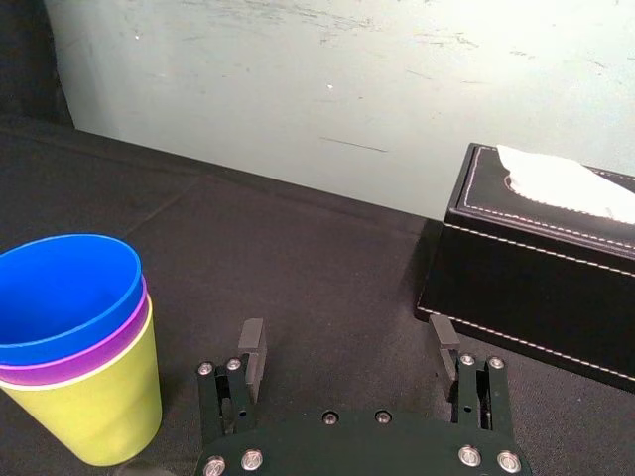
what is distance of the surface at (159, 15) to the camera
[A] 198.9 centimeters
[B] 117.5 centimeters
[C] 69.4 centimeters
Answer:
[C] 69.4 centimeters
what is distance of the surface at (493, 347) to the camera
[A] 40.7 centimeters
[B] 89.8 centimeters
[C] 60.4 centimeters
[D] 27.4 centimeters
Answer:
[D] 27.4 centimeters
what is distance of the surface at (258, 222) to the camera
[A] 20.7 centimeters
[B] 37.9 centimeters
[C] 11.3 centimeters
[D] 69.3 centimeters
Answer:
[B] 37.9 centimeters
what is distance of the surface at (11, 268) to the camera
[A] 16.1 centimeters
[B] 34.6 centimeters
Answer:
[A] 16.1 centimeters
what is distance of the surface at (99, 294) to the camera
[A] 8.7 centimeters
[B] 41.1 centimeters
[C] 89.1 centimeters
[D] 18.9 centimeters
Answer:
[D] 18.9 centimeters
